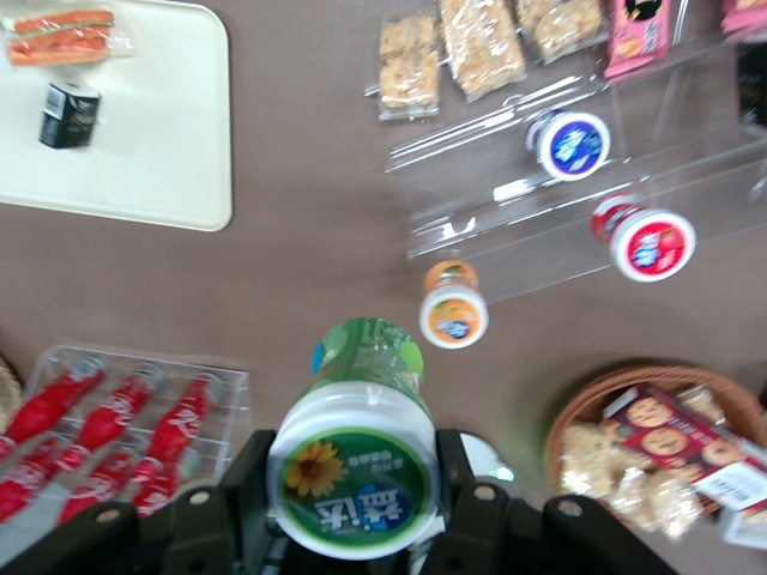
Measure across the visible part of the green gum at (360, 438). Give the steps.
Actual span ≈ 4.8 cm
Edge pixels: (271, 447), (434, 432)
Apparent span = √((434 - 271)² + (447 - 432)²) = 164 px
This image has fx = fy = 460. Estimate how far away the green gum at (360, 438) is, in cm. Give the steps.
Distance from the camera = focal length × actual span / apparent span = 460 × 4.8 / 164 = 13.5 cm
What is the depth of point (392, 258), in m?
0.622
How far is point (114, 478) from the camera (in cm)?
55.7
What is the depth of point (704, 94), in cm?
50.4
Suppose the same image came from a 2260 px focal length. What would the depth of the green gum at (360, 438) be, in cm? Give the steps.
Distance from the camera = focal length × actual span / apparent span = 2260 × 4.8 / 164 = 66.1 cm
